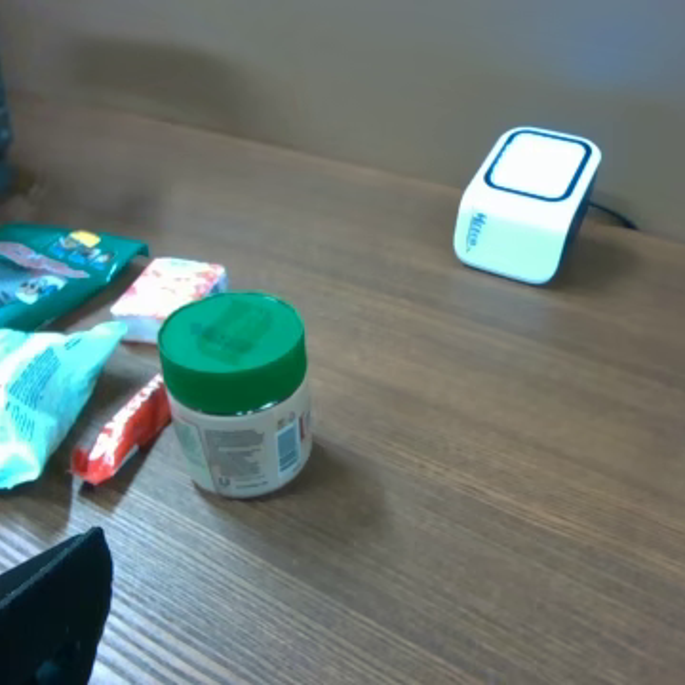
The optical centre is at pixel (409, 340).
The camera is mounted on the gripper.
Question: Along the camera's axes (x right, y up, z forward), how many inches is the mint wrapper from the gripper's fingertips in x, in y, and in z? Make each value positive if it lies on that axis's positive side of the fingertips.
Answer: (-10.8, 3.1, 13.1)

